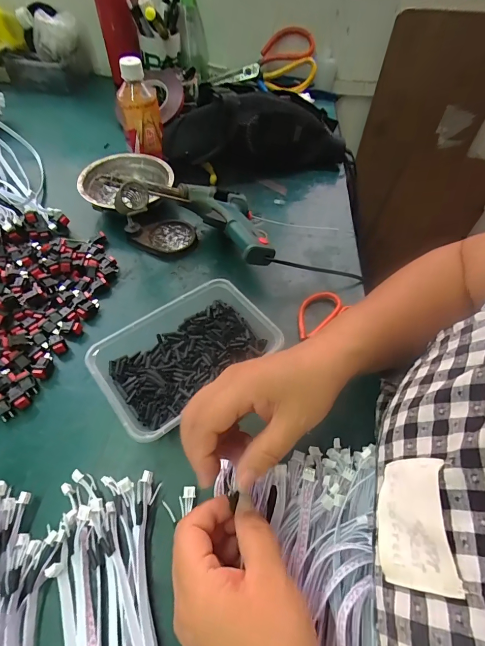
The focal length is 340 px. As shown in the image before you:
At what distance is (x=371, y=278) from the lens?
1.103 m

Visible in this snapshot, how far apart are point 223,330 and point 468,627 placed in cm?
27.3

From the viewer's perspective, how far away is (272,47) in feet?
1.876

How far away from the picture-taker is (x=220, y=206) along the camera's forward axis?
0.426 metres

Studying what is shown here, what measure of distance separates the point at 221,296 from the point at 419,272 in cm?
19.6

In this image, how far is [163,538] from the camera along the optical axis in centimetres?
26.5

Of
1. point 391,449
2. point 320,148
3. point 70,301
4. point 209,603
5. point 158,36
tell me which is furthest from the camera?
point 158,36

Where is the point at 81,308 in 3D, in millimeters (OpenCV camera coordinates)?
(-178, -16, 376)

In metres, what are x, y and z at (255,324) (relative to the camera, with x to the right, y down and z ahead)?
(0.014, 0.002, 0.354)

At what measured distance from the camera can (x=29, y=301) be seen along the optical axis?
0.375 metres

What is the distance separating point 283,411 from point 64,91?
32.42 inches

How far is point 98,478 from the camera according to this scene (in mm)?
289

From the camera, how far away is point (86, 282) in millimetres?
401

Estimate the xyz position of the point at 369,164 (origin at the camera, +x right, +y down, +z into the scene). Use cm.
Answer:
(30.1, -37.6, 80.8)

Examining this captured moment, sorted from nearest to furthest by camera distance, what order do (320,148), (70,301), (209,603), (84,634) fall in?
(209,603)
(84,634)
(70,301)
(320,148)

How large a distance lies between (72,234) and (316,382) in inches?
16.39

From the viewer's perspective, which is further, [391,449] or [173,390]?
[173,390]

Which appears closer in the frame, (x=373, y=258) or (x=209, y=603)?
(x=209, y=603)

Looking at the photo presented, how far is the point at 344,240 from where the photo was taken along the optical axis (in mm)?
466

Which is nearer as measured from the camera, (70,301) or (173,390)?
(173,390)

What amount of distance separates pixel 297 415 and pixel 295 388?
1.7 cm

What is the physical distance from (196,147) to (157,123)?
85 mm

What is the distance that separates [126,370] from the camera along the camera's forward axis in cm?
33.1
